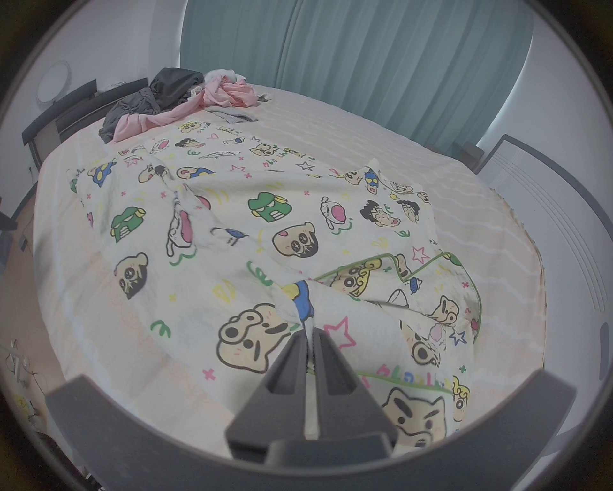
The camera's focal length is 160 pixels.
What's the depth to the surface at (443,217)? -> I'd say 27.9 cm.
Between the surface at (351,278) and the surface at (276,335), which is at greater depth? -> The surface at (351,278), I'd say.
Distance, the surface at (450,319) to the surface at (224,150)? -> Roughly 40.0 cm.
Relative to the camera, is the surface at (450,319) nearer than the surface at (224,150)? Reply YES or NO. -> YES
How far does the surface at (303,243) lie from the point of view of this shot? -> It's 16.6 cm away.
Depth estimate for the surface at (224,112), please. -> It's about 35.4 cm away.
